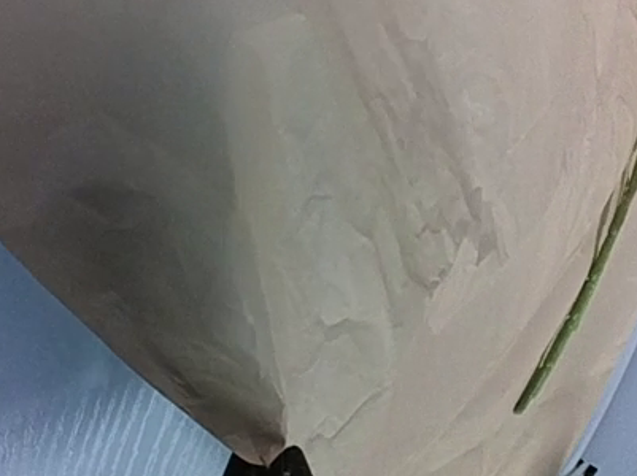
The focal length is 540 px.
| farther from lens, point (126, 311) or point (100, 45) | point (126, 311) |
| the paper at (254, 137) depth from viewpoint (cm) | 10.3 |
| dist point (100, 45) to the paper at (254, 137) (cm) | 3.6 |
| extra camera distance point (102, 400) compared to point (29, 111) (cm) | 2.9 |
